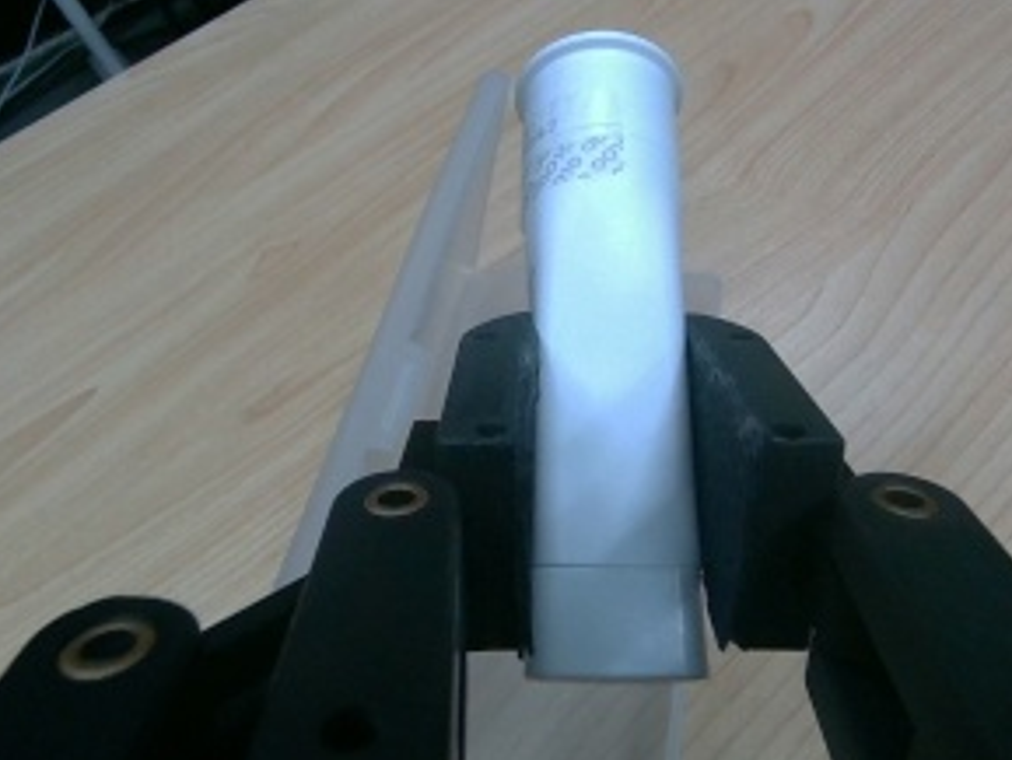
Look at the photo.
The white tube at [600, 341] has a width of 1.9 cm.
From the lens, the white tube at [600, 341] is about 9.9 cm away.
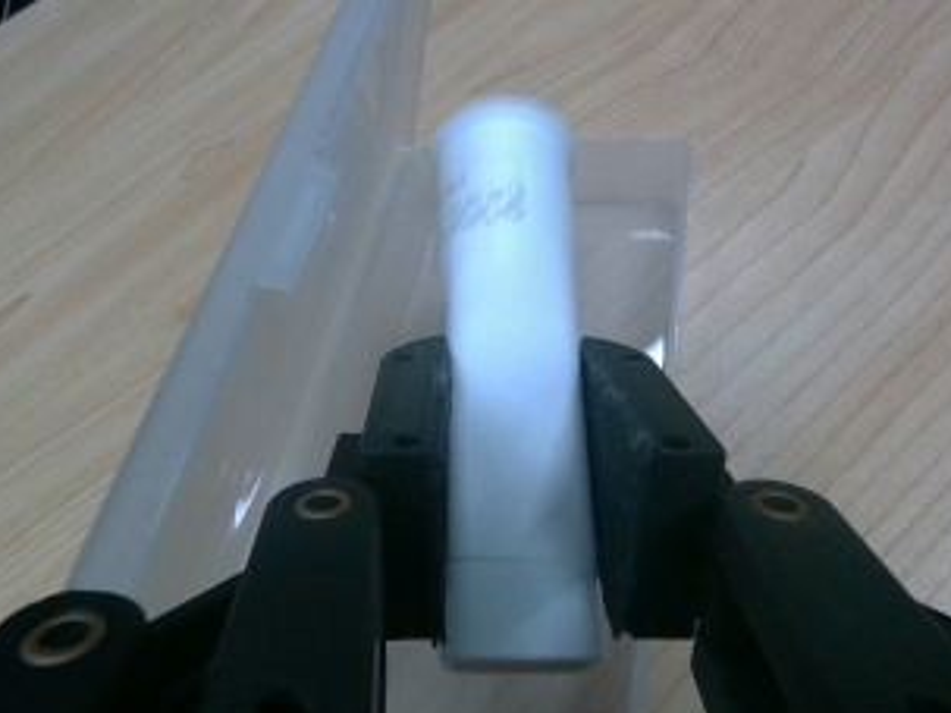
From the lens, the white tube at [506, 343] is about 9.9 cm away.
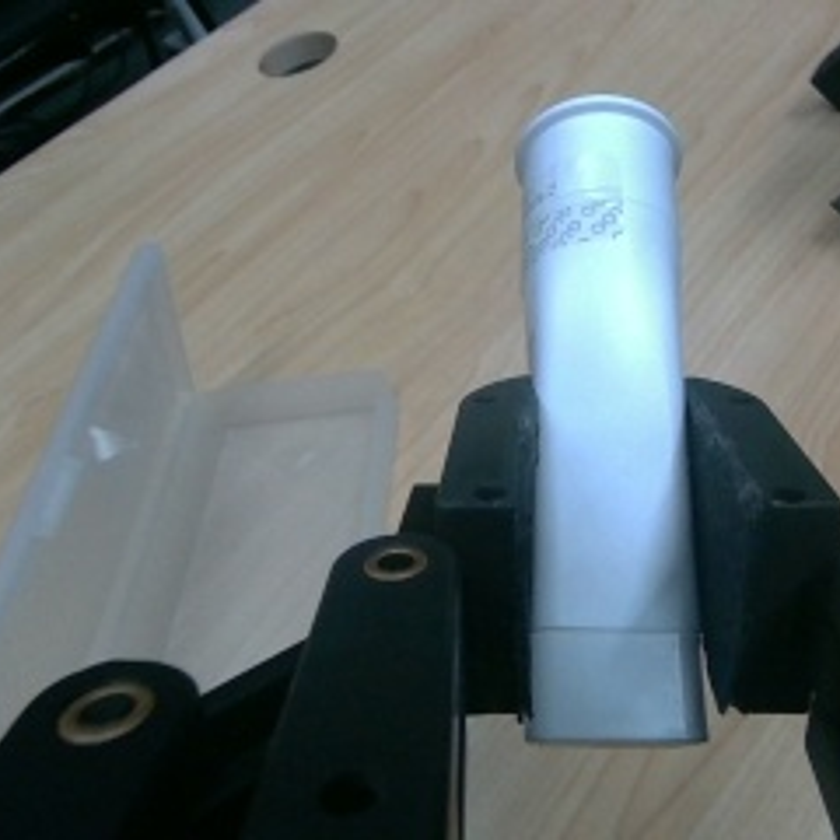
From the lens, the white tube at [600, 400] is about 9.9 cm away.
